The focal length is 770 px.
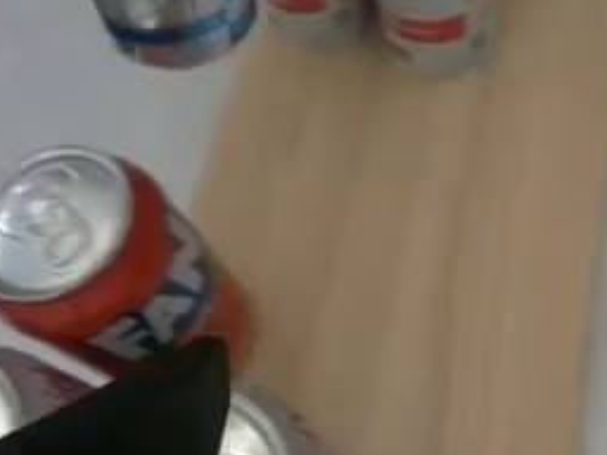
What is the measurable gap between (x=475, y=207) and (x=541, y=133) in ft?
0.166

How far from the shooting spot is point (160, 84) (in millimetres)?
479

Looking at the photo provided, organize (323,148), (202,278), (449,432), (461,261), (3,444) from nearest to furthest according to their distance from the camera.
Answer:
(3,444) → (202,278) → (449,432) → (461,261) → (323,148)

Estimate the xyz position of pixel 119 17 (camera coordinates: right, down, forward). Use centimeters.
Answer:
(-6.0, -7.0, 26.7)

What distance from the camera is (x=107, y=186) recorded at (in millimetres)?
249

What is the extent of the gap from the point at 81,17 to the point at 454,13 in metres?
0.274

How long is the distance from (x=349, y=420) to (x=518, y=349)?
0.077 meters

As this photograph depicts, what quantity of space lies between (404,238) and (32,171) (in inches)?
6.50

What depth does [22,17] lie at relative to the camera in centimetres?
52.7

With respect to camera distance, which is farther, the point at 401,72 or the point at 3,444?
the point at 401,72

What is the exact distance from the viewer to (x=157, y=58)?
10.98 inches

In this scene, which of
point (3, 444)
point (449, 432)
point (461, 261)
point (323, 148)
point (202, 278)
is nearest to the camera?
point (3, 444)

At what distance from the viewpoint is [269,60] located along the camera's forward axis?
413 mm

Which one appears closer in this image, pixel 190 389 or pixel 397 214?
pixel 190 389

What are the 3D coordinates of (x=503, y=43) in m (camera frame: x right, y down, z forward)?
(0.103, -0.095, 0.386)

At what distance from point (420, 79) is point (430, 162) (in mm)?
49

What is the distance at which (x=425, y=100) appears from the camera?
0.382m

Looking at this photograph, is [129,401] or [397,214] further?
[397,214]

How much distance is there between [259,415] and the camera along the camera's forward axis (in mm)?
209

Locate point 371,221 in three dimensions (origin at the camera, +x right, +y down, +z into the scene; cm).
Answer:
(3.2, -0.3, 36.1)

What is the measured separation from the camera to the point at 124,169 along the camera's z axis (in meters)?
0.253

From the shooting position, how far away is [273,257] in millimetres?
363
